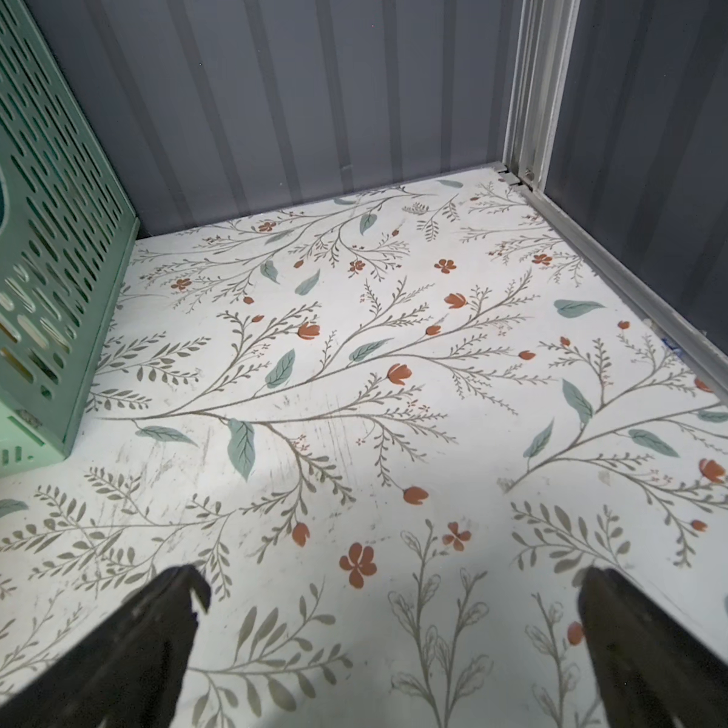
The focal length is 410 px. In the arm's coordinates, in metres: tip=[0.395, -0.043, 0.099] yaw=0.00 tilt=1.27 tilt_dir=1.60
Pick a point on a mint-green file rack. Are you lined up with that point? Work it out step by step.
Mint-green file rack: pixel (18, 282)
Going straight down, the gripper lands at: (410, 678)
Error right in the image ≈ -0.208 m
Error up in the image ≈ 0.151 m
Image right, in the arm's axes = (cos(yaw), sin(yaw)) = (cos(0.00), sin(0.00)) = (1.000, 0.000)
Image up, in the arm's axes = (-sin(yaw), cos(yaw)) = (0.000, 1.000)
Move = error right × image right + error up × image up = -0.208 × (1.000, 0.000) + 0.151 × (0.000, 1.000) = (-0.208, 0.151) m
New position = tip + move = (0.395, -0.043) + (-0.208, 0.151) = (0.187, 0.108) m
Length of the move = √((-0.208)² + 0.151²) = 0.257 m
Lined up (within 0.02 m)? 0.257 ≥ 0.02, so no
